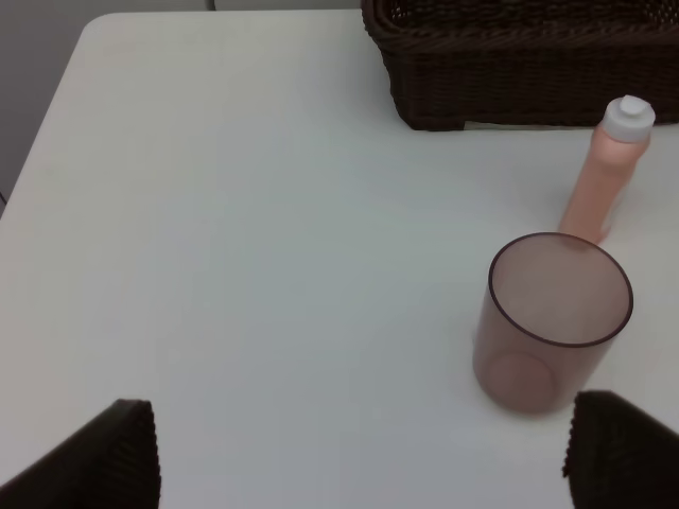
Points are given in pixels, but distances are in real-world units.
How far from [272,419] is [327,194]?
0.624ft

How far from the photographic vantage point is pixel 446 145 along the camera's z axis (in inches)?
21.19

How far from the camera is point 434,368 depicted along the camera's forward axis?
404mm

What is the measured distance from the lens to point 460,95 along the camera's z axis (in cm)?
51.3

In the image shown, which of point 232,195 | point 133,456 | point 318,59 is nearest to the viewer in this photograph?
point 133,456

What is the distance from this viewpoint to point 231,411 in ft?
1.279

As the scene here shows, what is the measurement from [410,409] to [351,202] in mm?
178

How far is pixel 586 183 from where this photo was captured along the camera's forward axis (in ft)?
1.397

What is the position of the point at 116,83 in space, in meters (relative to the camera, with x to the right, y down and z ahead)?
(-0.207, -0.156, 0.610)

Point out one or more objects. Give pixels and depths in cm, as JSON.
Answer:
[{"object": "pink bottle", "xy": [607, 175], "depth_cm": 40.8}, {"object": "dark basket", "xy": [530, 64], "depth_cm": 48.1}, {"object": "cup", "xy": [552, 319], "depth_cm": 38.8}]

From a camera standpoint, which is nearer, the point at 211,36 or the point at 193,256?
the point at 193,256

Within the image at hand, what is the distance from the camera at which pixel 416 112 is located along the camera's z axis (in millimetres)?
533

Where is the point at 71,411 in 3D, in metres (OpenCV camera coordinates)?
(-0.161, 0.098, 0.394)

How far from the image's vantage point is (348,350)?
0.414 meters

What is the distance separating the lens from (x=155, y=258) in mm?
470

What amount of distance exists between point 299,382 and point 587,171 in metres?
0.228

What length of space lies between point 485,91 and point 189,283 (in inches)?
10.65

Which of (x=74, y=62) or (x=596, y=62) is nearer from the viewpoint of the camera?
(x=596, y=62)
